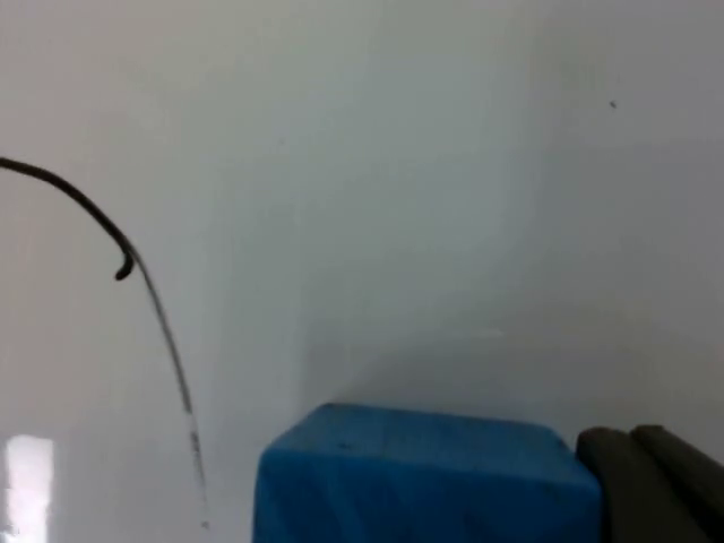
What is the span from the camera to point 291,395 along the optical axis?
0.148m

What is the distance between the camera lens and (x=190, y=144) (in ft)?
0.499

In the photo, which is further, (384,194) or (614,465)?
(384,194)

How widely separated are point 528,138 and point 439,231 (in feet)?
0.085

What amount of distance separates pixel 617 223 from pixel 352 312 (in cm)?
5.6

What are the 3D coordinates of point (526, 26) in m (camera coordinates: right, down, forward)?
(0.034, -0.054, 0.142)

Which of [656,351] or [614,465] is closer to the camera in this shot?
[614,465]

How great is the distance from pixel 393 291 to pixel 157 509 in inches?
2.76

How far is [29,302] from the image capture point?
0.157 m

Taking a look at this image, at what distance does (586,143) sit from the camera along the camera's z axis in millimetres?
140

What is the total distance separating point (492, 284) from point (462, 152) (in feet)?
0.093

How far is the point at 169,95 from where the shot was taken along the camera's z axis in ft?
0.502

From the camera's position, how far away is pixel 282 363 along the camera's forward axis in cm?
14.8

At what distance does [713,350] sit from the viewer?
13.6cm

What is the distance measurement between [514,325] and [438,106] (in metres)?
0.048

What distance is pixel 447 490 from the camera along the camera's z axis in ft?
0.312

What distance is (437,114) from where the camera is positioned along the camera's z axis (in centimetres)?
14.4

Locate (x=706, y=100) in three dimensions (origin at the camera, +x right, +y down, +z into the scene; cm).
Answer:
(6.8, -3.8, 13.7)

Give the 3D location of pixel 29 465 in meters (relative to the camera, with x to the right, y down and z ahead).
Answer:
(-0.074, 0.039, 0.156)

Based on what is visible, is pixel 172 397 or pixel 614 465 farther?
pixel 172 397

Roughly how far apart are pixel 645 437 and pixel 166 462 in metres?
0.097
